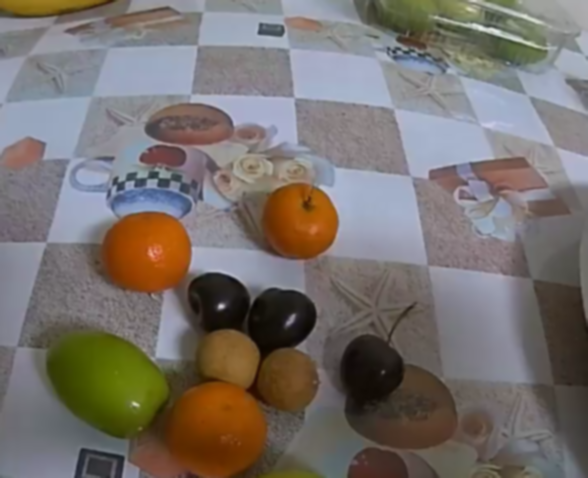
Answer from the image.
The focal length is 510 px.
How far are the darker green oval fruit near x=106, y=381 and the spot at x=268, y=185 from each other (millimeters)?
Roughly 145 millimeters.

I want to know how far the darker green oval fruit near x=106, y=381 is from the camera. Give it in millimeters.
The darker green oval fruit near x=106, y=381 sits about 171 millimeters away.

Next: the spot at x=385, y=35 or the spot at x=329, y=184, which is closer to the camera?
The spot at x=329, y=184 is nearer.

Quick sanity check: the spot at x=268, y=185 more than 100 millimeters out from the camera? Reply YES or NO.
YES.

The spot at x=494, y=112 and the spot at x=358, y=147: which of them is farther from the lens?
My answer is the spot at x=494, y=112.

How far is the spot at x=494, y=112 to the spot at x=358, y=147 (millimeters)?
Around 133 millimeters.

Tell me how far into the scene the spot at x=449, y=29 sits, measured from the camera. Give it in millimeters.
About 399 millimeters from the camera.

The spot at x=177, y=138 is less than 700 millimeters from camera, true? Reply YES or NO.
YES.

